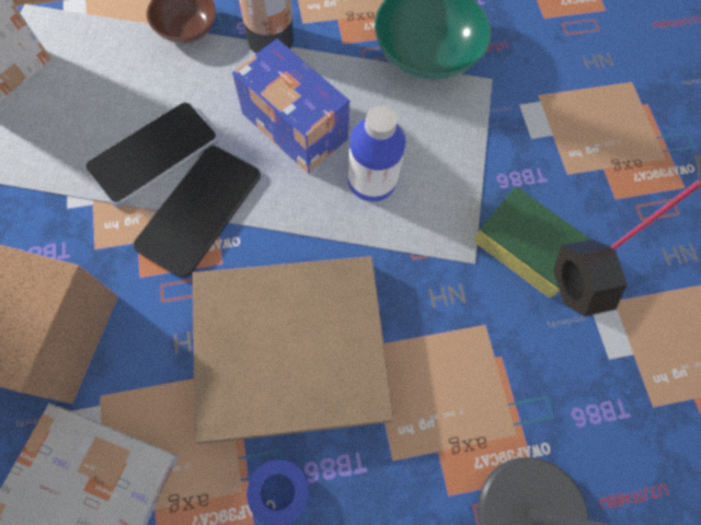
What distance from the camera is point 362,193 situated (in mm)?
614

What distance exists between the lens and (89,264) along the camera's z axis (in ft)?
1.943

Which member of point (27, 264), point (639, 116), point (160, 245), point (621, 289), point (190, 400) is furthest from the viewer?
point (639, 116)

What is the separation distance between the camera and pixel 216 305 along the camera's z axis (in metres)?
0.553

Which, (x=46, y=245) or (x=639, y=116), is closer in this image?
(x=46, y=245)

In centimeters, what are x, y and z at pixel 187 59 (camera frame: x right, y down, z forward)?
(-20.6, -25.7, 68.8)

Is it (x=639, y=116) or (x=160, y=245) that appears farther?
(x=639, y=116)

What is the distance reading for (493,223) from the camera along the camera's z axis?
0.584 m

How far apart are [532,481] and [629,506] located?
0.101 meters

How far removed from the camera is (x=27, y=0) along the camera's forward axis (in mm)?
1545

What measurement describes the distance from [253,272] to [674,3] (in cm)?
68.7

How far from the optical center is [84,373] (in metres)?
0.550

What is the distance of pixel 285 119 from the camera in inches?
22.53

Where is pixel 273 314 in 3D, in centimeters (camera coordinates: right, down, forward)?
(-7.8, 5.3, 55.2)

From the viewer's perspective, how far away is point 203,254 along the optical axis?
592 mm

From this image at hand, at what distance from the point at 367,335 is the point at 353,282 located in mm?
57

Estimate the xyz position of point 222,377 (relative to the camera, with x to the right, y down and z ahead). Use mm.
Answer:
(-124, 112, 529)

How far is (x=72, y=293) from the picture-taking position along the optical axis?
0.491m

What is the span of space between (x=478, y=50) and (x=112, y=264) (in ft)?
1.649

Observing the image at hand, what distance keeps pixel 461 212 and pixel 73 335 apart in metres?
0.425

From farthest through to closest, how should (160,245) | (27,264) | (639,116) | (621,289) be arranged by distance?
1. (639,116)
2. (160,245)
3. (27,264)
4. (621,289)

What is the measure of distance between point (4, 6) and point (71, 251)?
27.5 cm
